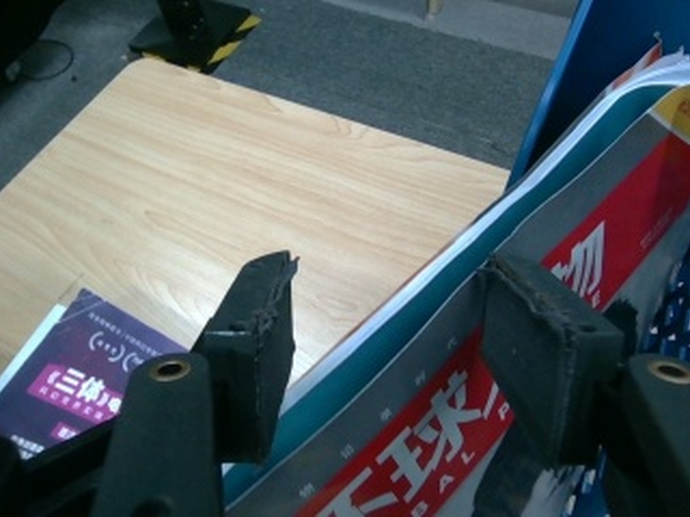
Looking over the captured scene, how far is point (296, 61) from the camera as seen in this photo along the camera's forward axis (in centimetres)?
144.0

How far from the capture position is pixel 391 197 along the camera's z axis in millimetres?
437

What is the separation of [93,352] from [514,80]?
51.55 inches

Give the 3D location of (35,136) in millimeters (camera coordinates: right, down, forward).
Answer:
(-916, -361, 1379)

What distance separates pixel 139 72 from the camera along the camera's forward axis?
552 millimetres

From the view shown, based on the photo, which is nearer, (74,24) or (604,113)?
(604,113)

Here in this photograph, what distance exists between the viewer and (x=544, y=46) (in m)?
1.38

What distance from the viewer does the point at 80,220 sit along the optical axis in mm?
453

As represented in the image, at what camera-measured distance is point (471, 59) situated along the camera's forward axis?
4.521ft

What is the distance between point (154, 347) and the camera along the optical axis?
349 millimetres

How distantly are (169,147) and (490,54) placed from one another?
46.66 inches

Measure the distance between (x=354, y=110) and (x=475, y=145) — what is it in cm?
35.0

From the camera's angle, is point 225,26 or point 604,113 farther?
point 225,26

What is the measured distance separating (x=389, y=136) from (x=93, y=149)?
31.3cm

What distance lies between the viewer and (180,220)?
1.456 feet

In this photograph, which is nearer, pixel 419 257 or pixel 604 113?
pixel 604 113

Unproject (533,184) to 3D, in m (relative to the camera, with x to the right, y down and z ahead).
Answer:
(0.049, -0.019, 0.122)

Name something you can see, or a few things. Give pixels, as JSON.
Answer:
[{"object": "red-and-grey magazine", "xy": [585, 283]}]
